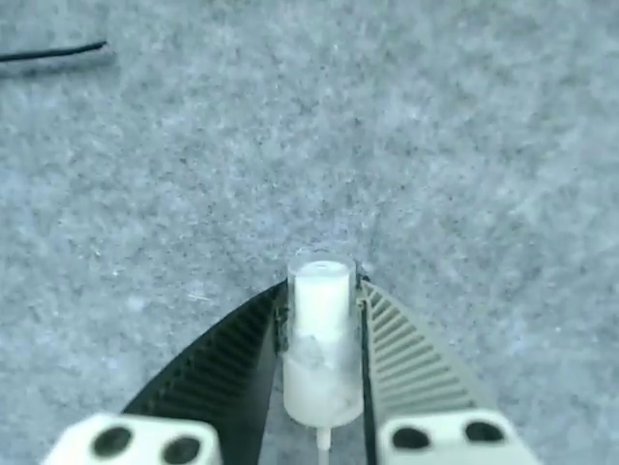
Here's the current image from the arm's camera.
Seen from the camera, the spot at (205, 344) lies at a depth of 10.3 cm.
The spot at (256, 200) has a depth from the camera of 16.4 cm.
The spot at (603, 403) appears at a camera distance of 18.6 cm.
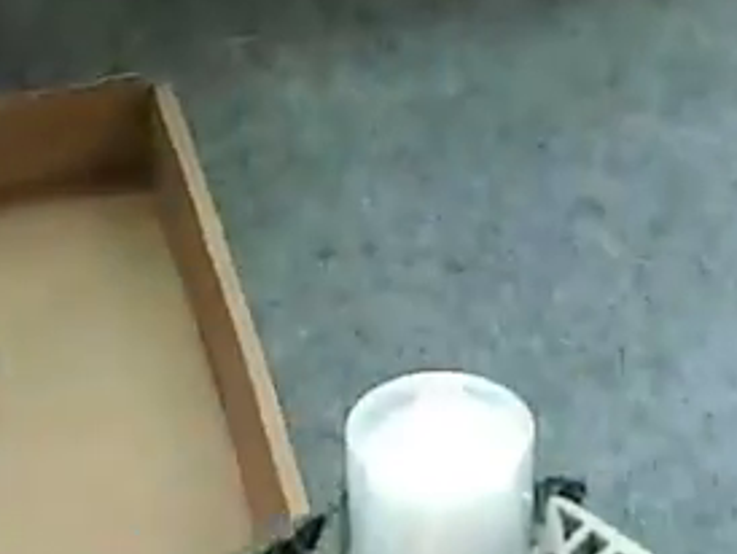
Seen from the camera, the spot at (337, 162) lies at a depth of 40.8 cm.
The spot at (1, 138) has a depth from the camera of 36.4 cm.
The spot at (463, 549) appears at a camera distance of 12.3 cm.
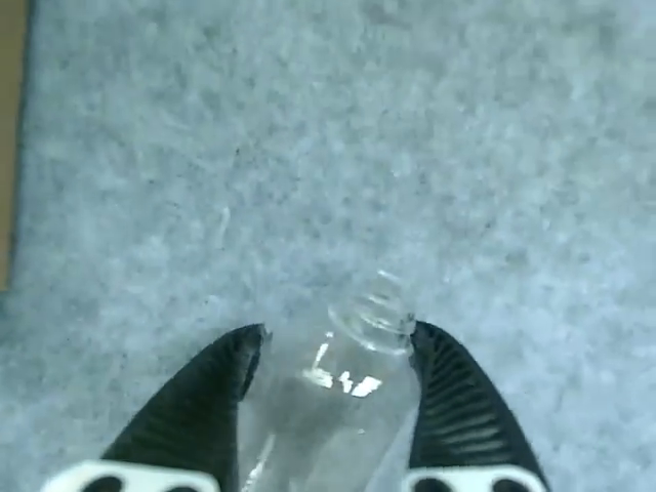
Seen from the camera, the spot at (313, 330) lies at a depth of 13.0 cm.
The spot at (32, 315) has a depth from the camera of 13.1 cm.
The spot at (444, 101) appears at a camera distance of 11.7 cm.
